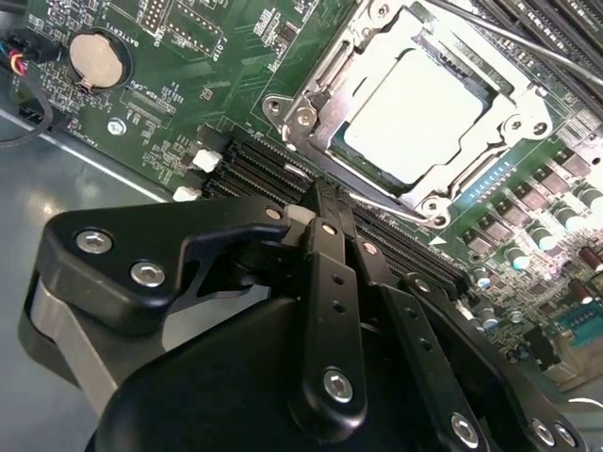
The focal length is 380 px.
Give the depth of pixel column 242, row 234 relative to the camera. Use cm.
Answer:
10.0 centimetres
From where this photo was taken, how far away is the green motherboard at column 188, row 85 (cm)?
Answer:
15.0 centimetres
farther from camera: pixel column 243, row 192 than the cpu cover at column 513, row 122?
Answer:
yep
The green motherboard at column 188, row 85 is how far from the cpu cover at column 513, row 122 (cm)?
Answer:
12.9 centimetres
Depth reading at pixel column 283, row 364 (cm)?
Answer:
7.0 centimetres
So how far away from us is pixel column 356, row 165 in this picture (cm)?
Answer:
16.5 centimetres
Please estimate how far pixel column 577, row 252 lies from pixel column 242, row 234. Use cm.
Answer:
17.6 centimetres
